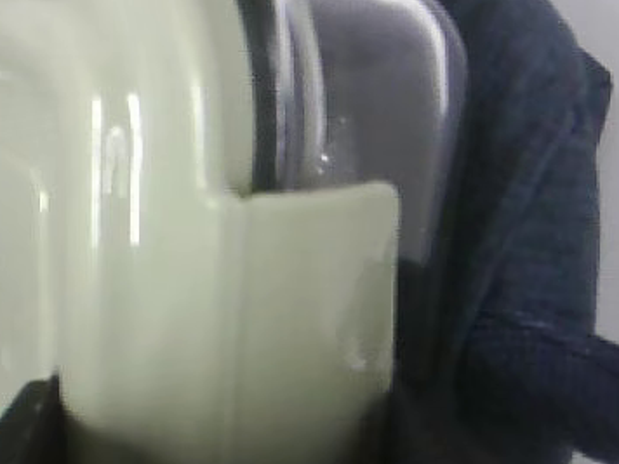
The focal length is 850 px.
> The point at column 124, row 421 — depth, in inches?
4.2 inches
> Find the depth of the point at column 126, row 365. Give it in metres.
0.105 metres
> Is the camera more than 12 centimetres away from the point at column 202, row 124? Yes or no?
no
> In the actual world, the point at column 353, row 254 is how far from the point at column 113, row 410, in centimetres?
3.6 centimetres
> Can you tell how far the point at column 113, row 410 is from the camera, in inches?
4.2 inches
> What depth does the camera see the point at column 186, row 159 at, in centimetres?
9.9 centimetres
